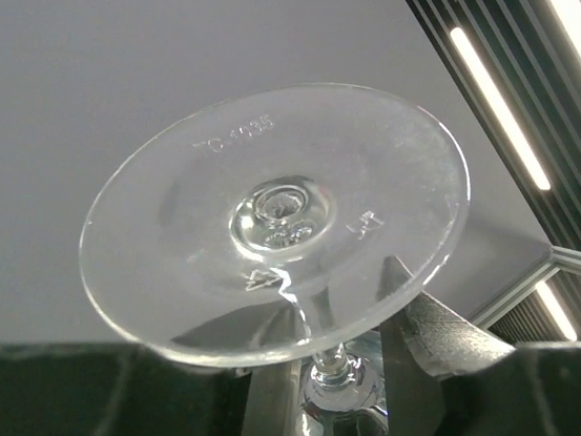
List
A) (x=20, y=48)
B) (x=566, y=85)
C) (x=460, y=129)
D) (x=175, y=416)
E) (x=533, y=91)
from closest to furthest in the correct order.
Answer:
(x=175, y=416)
(x=20, y=48)
(x=460, y=129)
(x=566, y=85)
(x=533, y=91)

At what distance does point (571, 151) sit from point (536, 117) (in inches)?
10.86

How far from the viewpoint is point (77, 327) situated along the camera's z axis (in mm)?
783

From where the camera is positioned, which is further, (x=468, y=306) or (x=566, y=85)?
(x=566, y=85)

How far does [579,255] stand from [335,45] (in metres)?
0.602

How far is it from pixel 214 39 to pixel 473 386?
2.589 ft

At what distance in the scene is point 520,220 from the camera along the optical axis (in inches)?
33.13

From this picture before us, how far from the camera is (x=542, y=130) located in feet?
7.974

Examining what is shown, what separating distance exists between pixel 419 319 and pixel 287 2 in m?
0.773

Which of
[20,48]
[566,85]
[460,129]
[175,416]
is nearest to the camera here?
[175,416]

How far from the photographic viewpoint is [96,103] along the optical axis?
29.58 inches

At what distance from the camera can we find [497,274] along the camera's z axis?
84.8 centimetres

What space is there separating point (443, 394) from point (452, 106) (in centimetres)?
83.9

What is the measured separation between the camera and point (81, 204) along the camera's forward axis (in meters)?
0.765

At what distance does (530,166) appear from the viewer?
107.21 inches

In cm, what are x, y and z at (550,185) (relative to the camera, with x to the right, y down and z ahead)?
(164.6, -20.6, 266.9)

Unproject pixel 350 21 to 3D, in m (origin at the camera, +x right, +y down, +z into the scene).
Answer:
(0.105, -0.342, 0.771)

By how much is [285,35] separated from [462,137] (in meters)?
0.369

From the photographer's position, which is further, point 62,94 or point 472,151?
point 472,151

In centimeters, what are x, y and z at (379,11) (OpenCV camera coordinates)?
(15.8, -36.5, 77.4)

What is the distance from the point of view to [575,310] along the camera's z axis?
351.5 cm

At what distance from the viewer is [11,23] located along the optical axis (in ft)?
2.396

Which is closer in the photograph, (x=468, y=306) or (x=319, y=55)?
(x=319, y=55)
